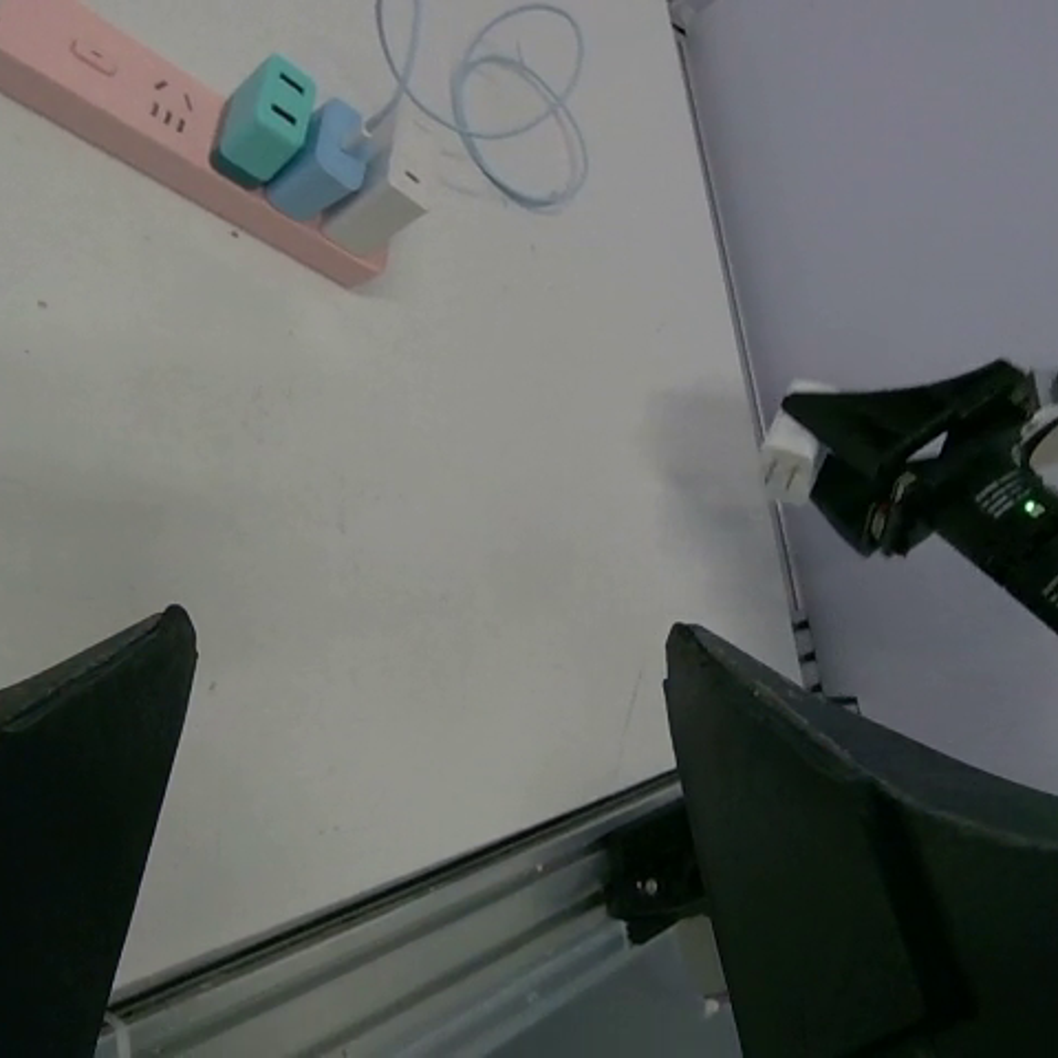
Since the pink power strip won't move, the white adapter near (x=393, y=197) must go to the left in the image to meet it.
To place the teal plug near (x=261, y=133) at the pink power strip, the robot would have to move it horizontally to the left in the image.
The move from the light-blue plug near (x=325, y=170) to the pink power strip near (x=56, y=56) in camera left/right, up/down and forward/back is 0.107m left, 0.034m up and 0.036m back.
